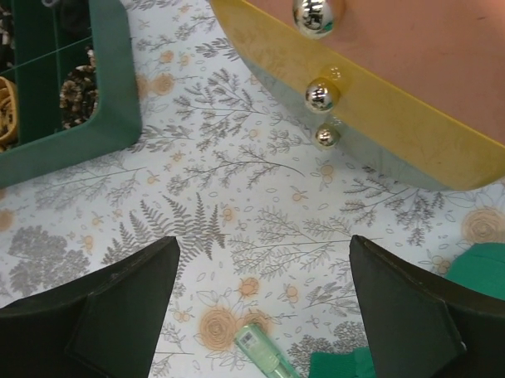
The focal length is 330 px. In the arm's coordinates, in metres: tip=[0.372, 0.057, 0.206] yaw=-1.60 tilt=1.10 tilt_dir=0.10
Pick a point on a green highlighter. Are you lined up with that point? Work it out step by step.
Green highlighter: at (252, 340)
Where the gripper would land, going straight down: (311, 259)
Gap right in the picture ≈ -0.058 m
Gap up in the picture ≈ -0.079 m
Picture right, in the arm's axes = (cos(yaw), sin(yaw)) = (cos(-1.60), sin(-1.60)) = (-0.029, -1.000)
Picture up, in the arm's axes = (-sin(yaw), cos(yaw)) = (1.000, -0.029)
Move = gap right × picture right + gap up × picture up = -0.058 × (-0.029, -1.000) + (-0.079) × (1.000, -0.029) = (-0.077, 0.060) m
Target = tip + move = (0.372, 0.057) + (-0.077, 0.060) = (0.295, 0.117) m
Distance to move = √((-0.077)² + 0.060²) = 0.098 m
Lined up (within 0.02 m)? 0.098 ≥ 0.02, so no
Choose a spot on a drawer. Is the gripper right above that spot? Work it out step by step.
Drawer: at (443, 109)
Where the gripper would land, going straight down: (311, 259)
Gap right in the picture ≈ 0.085 m
Gap up in the picture ≈ 0.062 m
Picture right, in the arm's axes = (cos(yaw), sin(yaw)) = (cos(-1.60), sin(-1.60)) = (-0.029, -1.000)
Picture up, in the arm's axes = (-sin(yaw), cos(yaw)) = (1.000, -0.029)
Move = gap right × picture right + gap up × picture up = 0.085 × (-0.029, -1.000) + 0.062 × (1.000, -0.029) = (0.060, -0.087) m
Target = tip + move = (0.372, 0.057) + (0.060, -0.087) = (0.432, -0.030) m
Distance to move = √(0.060² + (-0.087)²) = 0.106 m
Lined up (within 0.02 m)? 0.106 ≥ 0.02, so no
